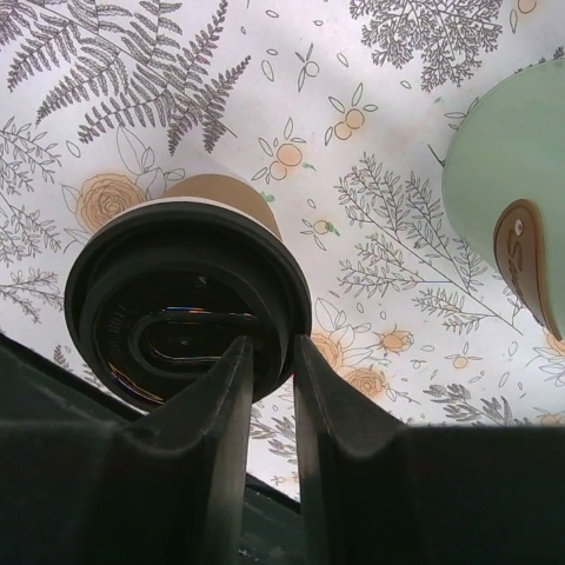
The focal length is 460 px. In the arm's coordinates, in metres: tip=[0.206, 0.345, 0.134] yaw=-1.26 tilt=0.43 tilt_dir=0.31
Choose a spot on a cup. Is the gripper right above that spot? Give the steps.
Cup: at (550, 161)
Spot straight below the gripper: (272, 341)
Gap right in the image ≈ 0.097 m
Gap up in the image ≈ 0.053 m
Image right, in the arm's axes = (cos(yaw), sin(yaw)) = (cos(-1.26), sin(-1.26)) = (0.306, -0.952)
Image up, in the arm's axes = (-sin(yaw), cos(yaw)) = (0.952, 0.306)
Move = gap right * image right + gap up * image up = 0.097 * (0.306, -0.952) + 0.053 * (0.952, 0.306) = (0.080, -0.076) m
Goal = tip + move = (0.206, 0.345) + (0.080, -0.076) = (0.286, 0.269) m
Distance to move = sqrt(0.080^2 + (-0.076)^2) = 0.110 m
Lined up (within 0.02 m)? 0.110 >= 0.02, so no
